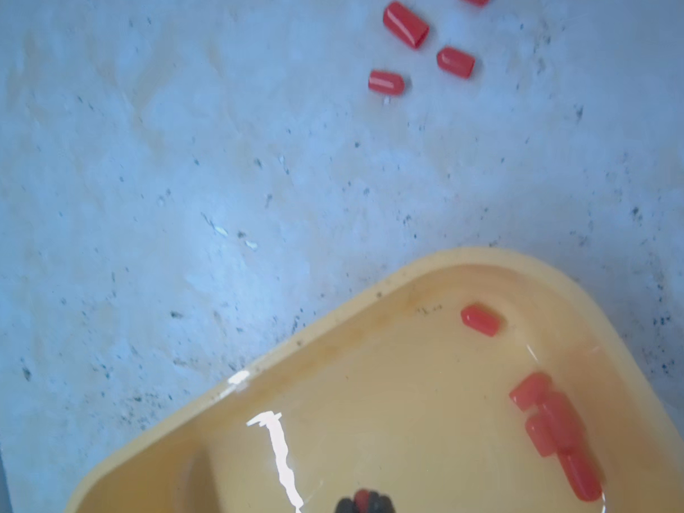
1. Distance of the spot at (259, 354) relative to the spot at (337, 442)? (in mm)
63
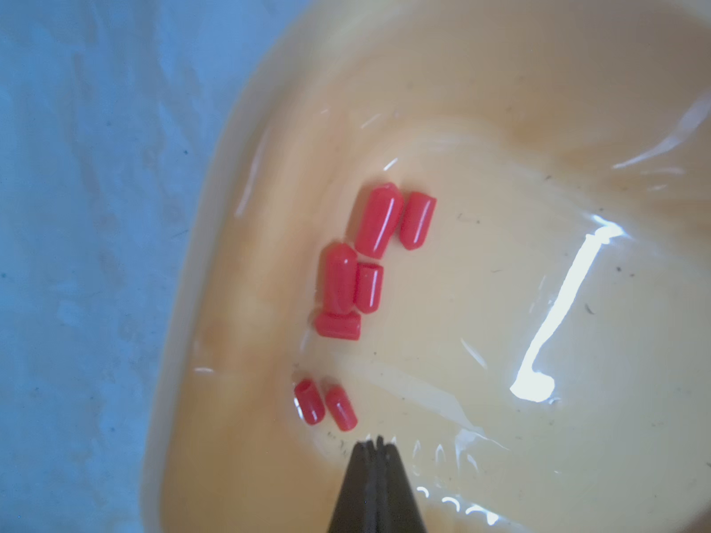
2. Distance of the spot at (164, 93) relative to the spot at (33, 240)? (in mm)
84
